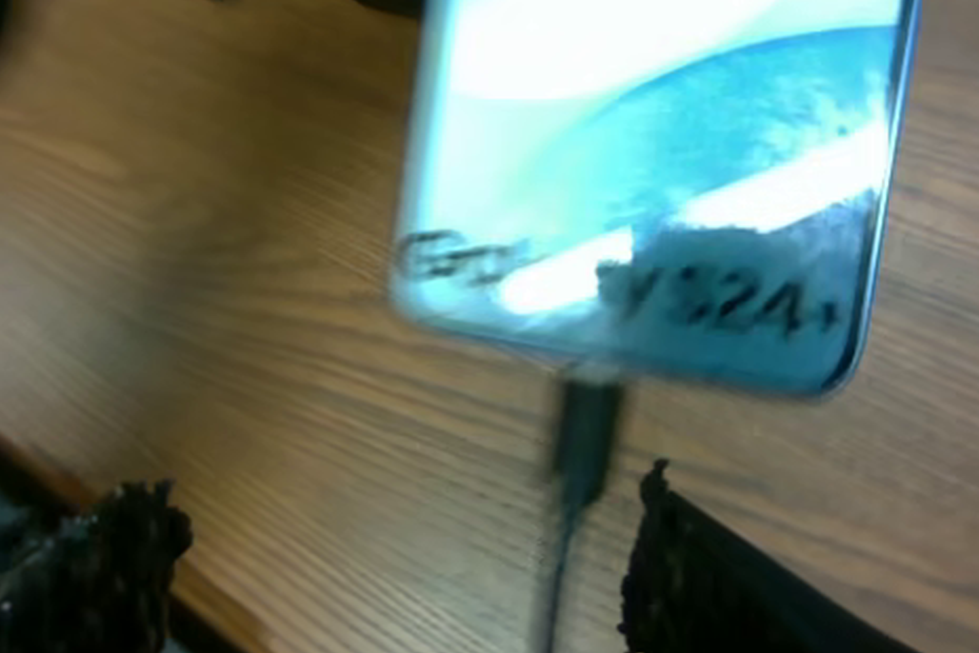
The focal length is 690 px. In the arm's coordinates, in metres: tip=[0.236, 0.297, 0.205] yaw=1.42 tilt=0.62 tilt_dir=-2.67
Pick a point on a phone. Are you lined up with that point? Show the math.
Phone: pixel (666, 47)
Spot straight below the gripper: (603, 383)
Gap right in the image ≈ 0.034 m
Gap up in the image ≈ 0.073 m
Image right, in the arm's axes = (cos(yaw), sin(yaw)) = (cos(1.42), sin(1.42)) = (0.150, 0.989)
Image up, in the arm's axes = (-sin(yaw), cos(yaw)) = (-0.989, 0.150)
Move = gap right × image right + gap up × image up = 0.034 × (0.150, 0.989) + 0.073 × (-0.989, 0.150) = (-0.067, 0.045) m
Target = tip + move = (0.236, 0.297) + (-0.067, 0.045) = (0.169, 0.342) m
Length of the move = √((-0.067)² + 0.045²) = 0.081 m
Lined up (within 0.02 m)? 0.081 ≥ 0.02, so no
